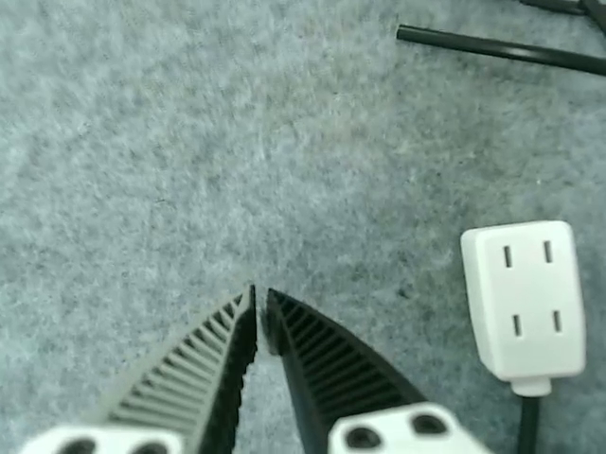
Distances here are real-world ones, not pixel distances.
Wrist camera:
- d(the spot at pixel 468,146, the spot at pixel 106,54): 15.2 centimetres.
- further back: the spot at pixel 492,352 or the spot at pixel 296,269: The spot at pixel 296,269.
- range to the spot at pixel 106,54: 18.1 centimetres.
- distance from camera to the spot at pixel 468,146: 16.2 centimetres.
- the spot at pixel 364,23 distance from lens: 17.2 centimetres.
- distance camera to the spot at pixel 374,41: 17.1 centimetres.
